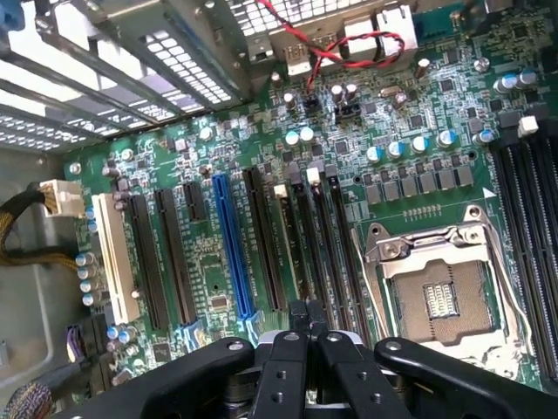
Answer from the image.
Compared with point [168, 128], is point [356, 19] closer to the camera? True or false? true
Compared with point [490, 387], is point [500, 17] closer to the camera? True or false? false
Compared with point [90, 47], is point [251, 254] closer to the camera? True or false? false
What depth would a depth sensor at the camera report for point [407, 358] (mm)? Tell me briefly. Point [407, 358] has a depth from the camera of 96 millimeters.
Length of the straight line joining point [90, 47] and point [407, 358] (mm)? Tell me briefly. The estimated distance from point [407, 358] to point [90, 47] is 156 millimeters.
